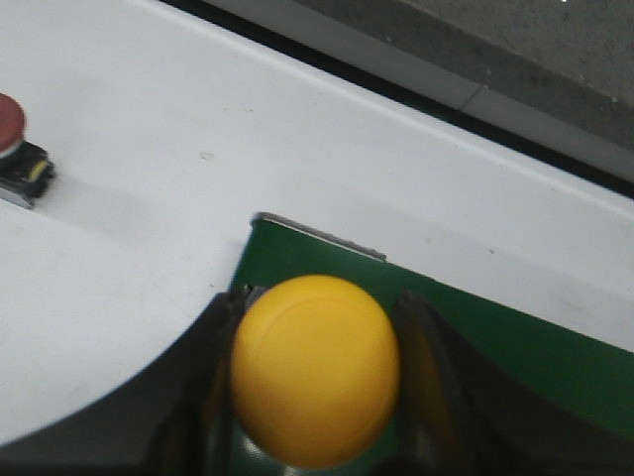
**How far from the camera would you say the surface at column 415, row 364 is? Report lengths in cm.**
9.2 cm

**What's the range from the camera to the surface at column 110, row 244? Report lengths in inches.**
12.3 in

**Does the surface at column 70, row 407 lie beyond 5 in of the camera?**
yes

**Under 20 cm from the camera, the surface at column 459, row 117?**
no

